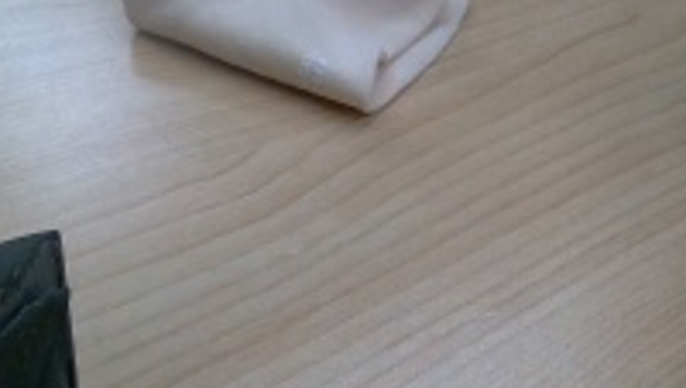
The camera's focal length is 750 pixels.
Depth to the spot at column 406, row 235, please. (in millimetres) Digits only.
180
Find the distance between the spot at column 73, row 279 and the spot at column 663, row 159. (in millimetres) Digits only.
161
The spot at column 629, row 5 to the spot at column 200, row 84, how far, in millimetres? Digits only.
160
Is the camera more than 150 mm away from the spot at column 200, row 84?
yes
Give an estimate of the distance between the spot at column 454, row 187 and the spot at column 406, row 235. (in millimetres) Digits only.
23
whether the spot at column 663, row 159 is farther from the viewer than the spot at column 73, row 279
yes
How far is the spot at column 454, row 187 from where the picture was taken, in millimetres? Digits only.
195
